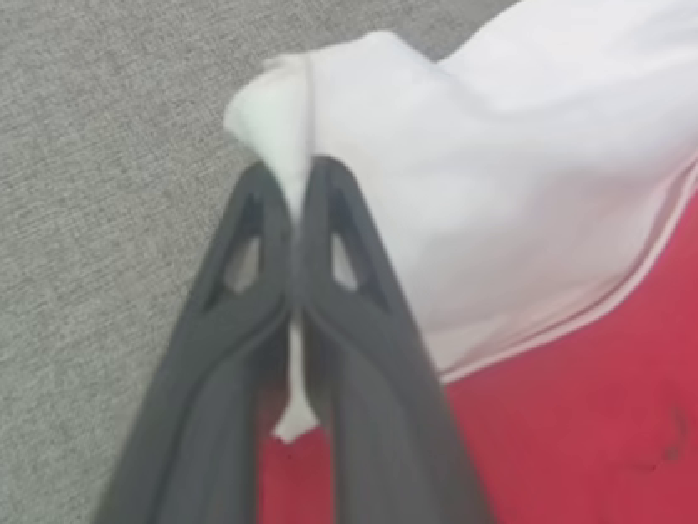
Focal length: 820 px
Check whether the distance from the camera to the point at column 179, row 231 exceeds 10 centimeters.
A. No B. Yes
B
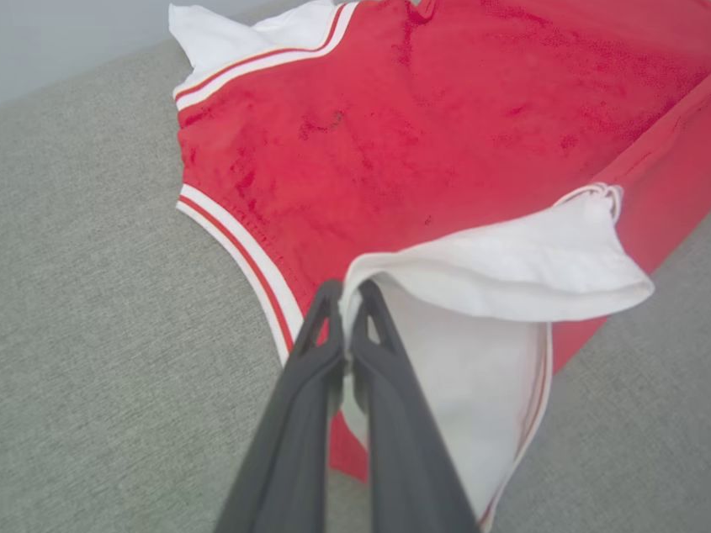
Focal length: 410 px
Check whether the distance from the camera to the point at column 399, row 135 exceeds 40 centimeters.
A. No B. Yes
A
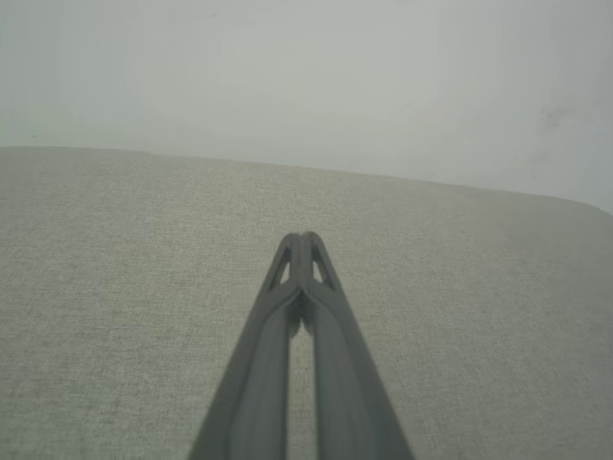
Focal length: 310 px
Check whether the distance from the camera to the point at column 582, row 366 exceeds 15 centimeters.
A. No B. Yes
B
